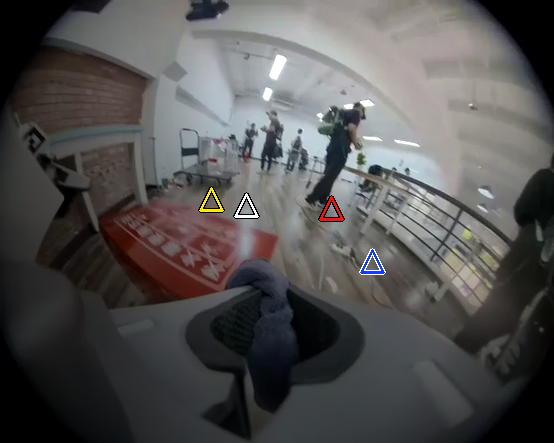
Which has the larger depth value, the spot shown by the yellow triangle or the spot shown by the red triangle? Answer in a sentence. The spot shown by the red triangle is further.
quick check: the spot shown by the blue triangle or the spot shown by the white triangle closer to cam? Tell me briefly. The spot shown by the blue triangle.
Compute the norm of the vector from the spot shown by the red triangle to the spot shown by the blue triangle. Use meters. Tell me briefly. Close to 1.33m.
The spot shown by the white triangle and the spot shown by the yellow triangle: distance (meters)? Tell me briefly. 0.46m or so.
